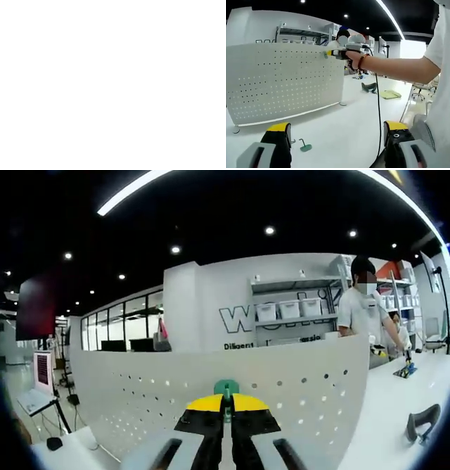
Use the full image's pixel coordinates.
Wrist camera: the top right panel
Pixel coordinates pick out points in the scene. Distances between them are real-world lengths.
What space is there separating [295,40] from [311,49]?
2.016 metres

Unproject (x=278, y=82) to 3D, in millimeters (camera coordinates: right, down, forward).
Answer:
(-268, -4, 369)

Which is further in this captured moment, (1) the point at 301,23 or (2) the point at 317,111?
(1) the point at 301,23

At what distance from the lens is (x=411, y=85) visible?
4.239 ft

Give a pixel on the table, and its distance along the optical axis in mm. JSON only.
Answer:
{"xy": [343, 135], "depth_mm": 367}

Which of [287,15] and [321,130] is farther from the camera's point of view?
[287,15]

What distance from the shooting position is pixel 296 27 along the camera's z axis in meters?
2.400

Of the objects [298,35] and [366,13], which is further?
[366,13]

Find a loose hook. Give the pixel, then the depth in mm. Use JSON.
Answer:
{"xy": [304, 146], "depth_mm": 275}

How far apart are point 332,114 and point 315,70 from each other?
10.42 inches

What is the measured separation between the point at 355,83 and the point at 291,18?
9.128 feet

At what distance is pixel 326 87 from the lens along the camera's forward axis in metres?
0.570

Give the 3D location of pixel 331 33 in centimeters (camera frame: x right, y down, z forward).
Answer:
(-21.0, -155.3, 263.3)

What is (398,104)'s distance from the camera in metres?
0.657

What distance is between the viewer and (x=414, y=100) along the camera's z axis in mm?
2556

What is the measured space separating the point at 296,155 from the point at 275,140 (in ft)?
0.879

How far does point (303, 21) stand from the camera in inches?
97.92

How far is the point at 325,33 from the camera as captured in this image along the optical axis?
261.0 cm

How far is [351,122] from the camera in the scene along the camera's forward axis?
45.5cm
